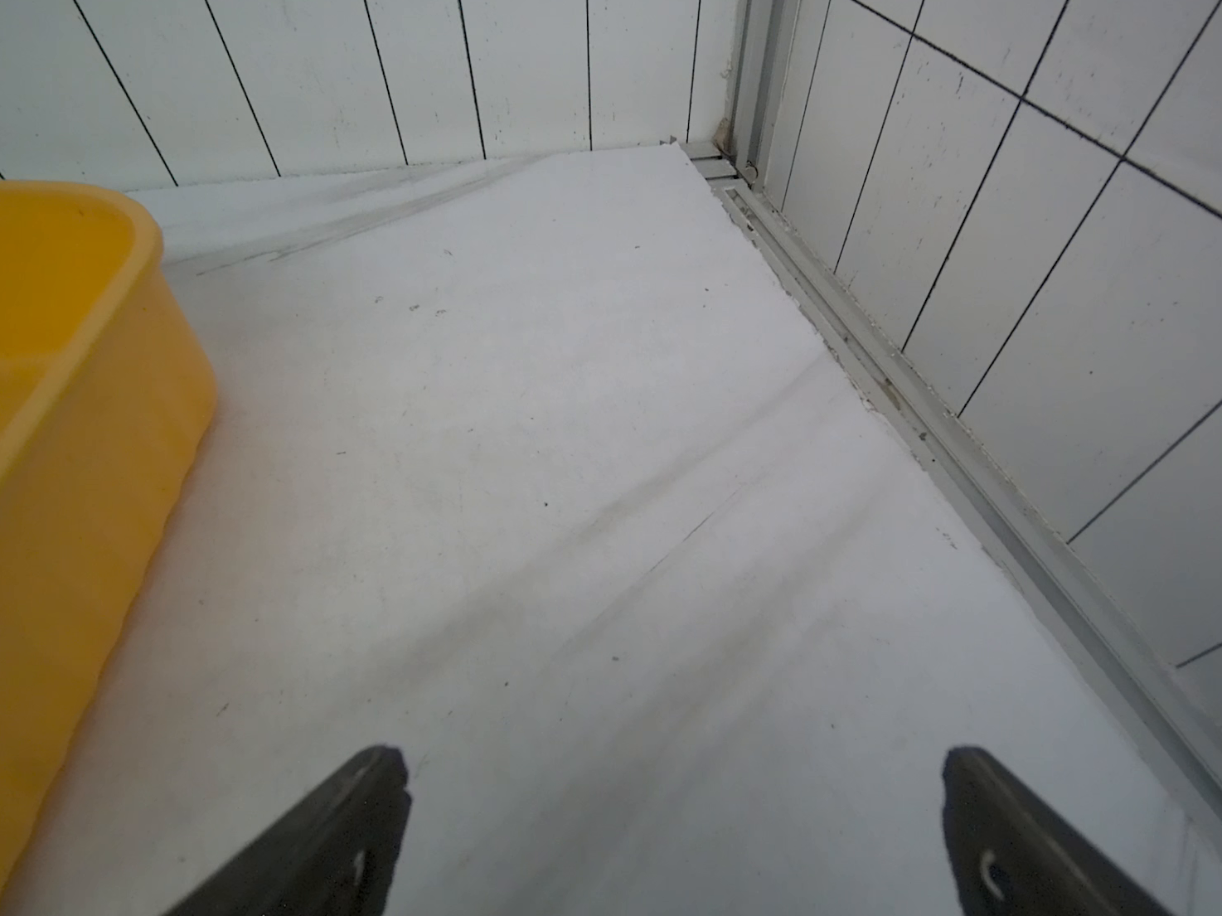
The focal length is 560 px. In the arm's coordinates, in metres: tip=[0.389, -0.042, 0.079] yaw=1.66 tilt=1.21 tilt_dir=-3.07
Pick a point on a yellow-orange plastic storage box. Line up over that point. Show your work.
Yellow-orange plastic storage box: at (57, 381)
Spot straight below the gripper: (660, 857)
Error right in the image: about -0.154 m
Error up in the image: about 0.075 m
Image right, in the arm's axes = (cos(yaw), sin(yaw)) = (cos(1.66), sin(1.66)) = (-0.089, 0.996)
Image up, in the arm's axes = (-sin(yaw), cos(yaw)) = (-0.996, -0.089)
Move = error right * image right + error up * image up = -0.154 * (-0.089, 0.996) + 0.075 * (-0.996, -0.089) = (-0.061, -0.160) m
Goal = tip + move = (0.389, -0.042) + (-0.061, -0.160) = (0.328, -0.202) m
Distance to move = sqrt((-0.061)^2 + (-0.160)^2) = 0.171 m
Lined up before the move (within 0.02 m)? 0.171 >= 0.02, so no
